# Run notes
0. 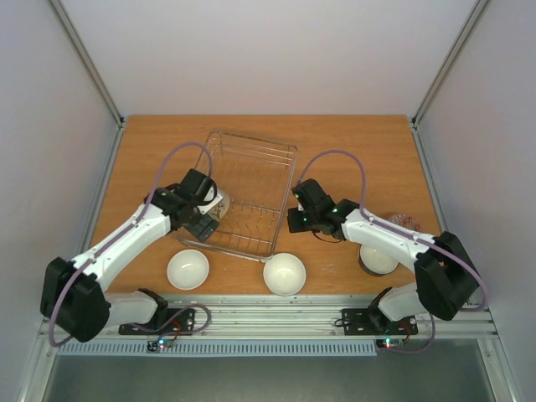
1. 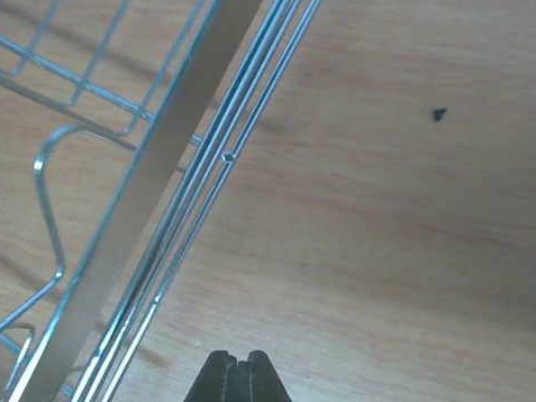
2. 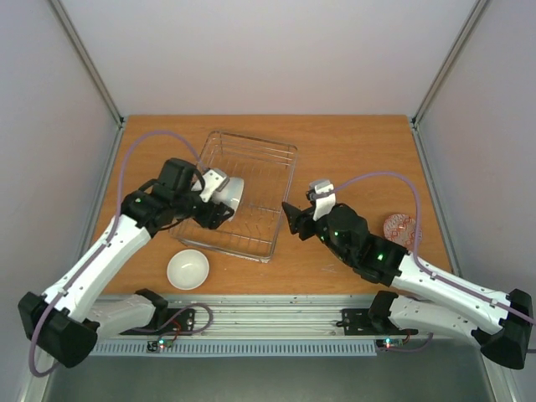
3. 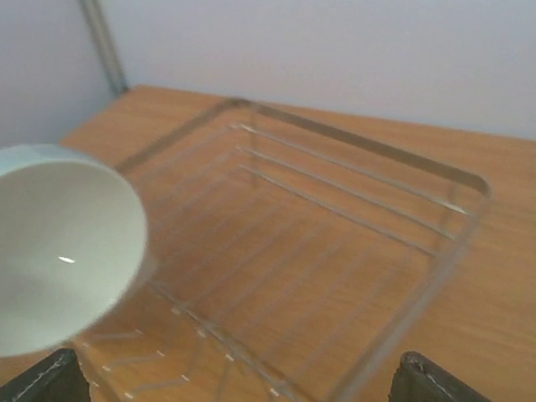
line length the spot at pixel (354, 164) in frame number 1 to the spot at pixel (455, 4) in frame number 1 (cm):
7.1
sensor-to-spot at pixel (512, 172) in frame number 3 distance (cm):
53.2
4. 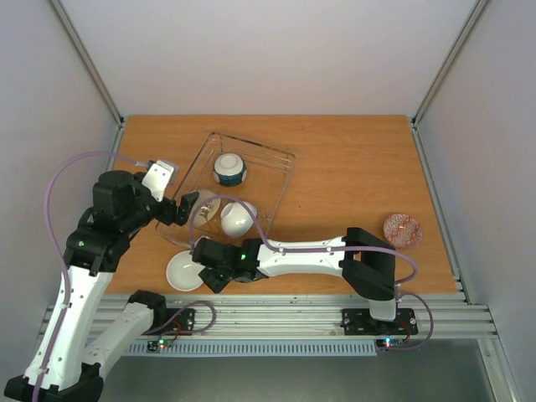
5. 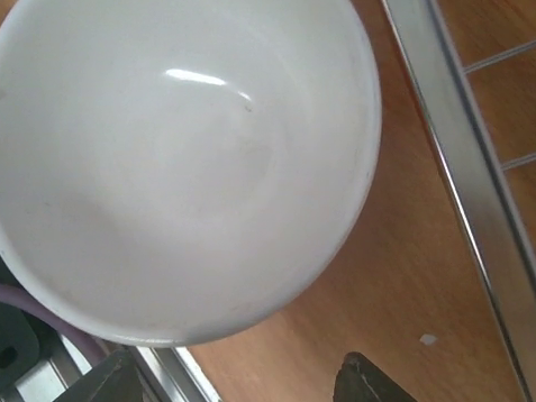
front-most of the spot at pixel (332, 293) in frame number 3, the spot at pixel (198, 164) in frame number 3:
spot at pixel (332, 293) in frame number 3
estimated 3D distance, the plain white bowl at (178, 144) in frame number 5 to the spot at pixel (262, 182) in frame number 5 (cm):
3.5
